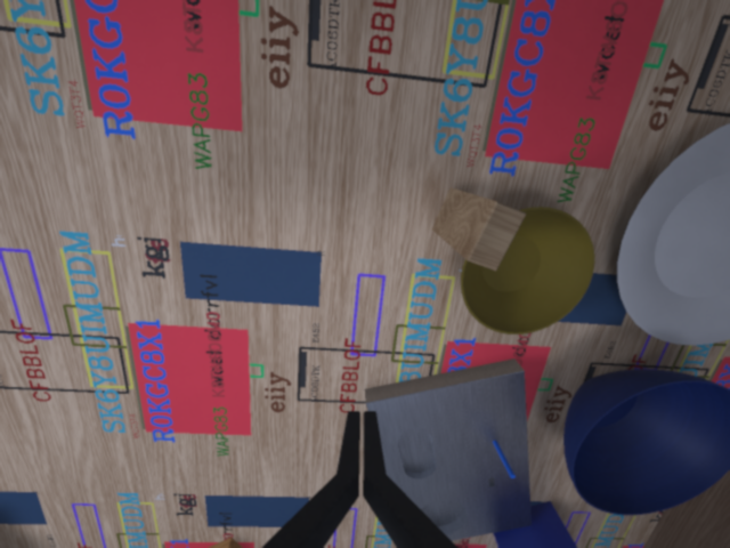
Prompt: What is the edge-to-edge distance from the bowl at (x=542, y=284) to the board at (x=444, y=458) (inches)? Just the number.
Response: 2

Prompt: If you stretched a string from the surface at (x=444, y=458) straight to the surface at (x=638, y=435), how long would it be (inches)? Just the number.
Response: 7

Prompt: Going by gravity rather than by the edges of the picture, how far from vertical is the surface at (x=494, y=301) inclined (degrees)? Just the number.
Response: 49

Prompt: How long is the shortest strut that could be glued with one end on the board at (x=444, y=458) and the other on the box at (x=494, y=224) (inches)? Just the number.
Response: 5

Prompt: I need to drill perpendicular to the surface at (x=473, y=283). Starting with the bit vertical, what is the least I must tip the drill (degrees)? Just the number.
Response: 43

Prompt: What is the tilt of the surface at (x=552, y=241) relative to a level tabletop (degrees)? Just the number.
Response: 41

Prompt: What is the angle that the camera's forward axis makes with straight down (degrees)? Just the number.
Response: 20

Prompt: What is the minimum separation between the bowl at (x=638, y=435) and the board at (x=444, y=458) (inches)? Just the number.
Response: 1

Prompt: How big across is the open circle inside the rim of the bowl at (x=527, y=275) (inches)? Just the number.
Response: 4

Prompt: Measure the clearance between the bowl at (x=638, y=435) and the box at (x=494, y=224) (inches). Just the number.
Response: 6

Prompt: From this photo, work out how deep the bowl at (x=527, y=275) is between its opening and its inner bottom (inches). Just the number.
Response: 1

